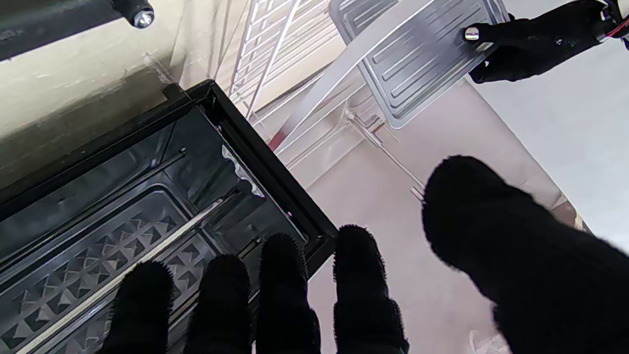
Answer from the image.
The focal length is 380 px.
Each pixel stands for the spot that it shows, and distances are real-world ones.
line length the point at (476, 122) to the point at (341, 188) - 42.8 cm.
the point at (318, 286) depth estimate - 63.1 cm.
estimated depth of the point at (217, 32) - 29.7 cm.
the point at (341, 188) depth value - 71.4 cm.
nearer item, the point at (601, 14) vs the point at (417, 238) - The point at (601, 14).
